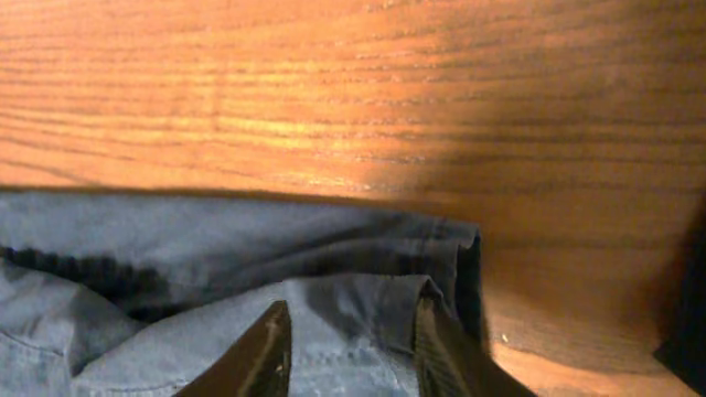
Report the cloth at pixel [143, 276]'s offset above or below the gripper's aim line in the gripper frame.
2.7 centimeters down
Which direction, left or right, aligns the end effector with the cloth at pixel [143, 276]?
left
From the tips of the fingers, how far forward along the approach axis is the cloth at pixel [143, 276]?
5.8 centimeters
